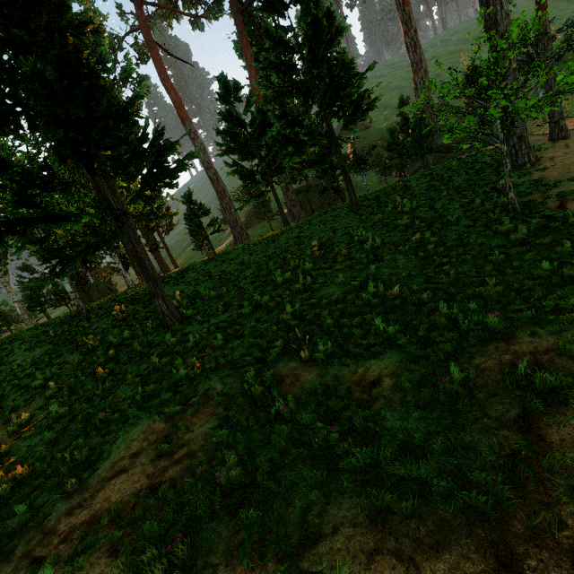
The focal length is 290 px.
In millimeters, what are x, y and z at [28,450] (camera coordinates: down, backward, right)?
(4092, -7176, -6469)

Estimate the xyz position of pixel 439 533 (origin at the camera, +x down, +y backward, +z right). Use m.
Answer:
(2.21, -2.57, 1.37)

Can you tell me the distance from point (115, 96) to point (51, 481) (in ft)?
31.4

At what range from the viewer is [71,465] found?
6062mm

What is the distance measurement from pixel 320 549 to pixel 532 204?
11.6 meters

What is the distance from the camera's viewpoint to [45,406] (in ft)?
29.4

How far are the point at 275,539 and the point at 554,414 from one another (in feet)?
10.8

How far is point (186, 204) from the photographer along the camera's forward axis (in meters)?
24.4

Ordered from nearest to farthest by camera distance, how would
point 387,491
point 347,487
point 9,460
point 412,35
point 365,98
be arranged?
point 387,491, point 347,487, point 9,460, point 365,98, point 412,35

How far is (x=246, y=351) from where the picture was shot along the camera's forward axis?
7723 mm

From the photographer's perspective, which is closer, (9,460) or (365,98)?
(9,460)

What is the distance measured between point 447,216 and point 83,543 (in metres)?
12.6

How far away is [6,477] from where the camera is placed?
20.4 feet

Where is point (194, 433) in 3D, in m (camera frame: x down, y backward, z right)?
(2.88, -5.63, -1.82)

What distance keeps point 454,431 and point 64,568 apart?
17.6 ft

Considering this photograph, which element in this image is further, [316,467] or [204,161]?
[204,161]

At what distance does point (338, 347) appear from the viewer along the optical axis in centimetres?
663

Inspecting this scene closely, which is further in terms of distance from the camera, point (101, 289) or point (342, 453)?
point (101, 289)

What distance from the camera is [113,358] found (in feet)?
34.6

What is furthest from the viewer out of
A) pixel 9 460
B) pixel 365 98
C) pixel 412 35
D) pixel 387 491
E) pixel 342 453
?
pixel 412 35

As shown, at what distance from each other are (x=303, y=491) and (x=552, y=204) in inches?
438

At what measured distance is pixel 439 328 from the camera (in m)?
5.80

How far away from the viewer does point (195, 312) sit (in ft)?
37.7
